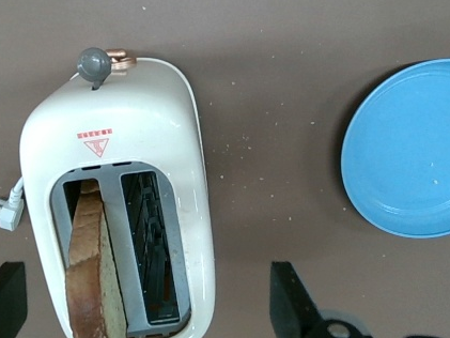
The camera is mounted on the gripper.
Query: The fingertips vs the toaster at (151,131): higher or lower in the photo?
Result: Lower.
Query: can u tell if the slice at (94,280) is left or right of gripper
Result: Left.
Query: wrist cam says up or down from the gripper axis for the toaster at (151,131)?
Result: Up.
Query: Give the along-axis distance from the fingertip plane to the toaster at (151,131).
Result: 12.0 centimeters.
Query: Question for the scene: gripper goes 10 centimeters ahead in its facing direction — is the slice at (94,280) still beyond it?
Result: No.
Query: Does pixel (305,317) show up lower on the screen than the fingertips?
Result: Yes.
